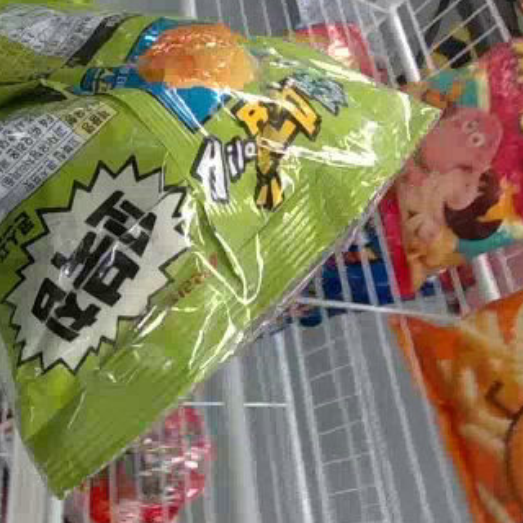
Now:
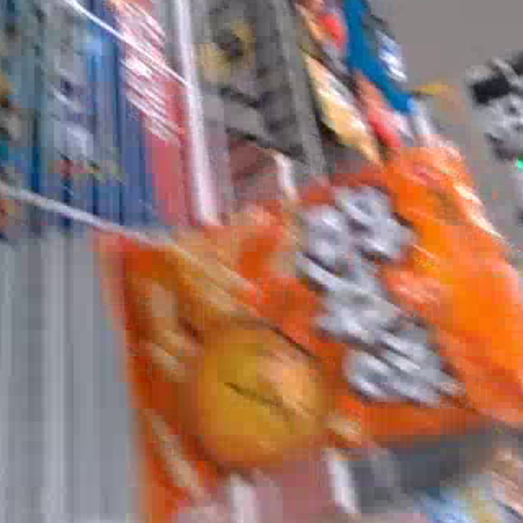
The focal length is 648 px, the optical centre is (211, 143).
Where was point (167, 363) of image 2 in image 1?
[489, 443]
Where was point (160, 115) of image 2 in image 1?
hidden
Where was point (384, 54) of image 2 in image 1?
out of view
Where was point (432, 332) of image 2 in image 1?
out of view
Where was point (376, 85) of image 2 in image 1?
out of view
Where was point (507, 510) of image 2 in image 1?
out of view
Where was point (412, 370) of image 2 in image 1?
out of view
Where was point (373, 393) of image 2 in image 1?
out of view
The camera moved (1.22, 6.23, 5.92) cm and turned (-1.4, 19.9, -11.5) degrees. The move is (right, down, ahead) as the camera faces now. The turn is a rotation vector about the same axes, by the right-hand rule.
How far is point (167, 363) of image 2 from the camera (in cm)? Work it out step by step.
Match in image 1: (489, 443)
Lens distortion: too large to triangulate
Depth by eye ≈ 34.0 cm
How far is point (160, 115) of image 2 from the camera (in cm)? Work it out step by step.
Match in image 1: hidden, so can't triangulate
Depth by eye ≈ 52.3 cm
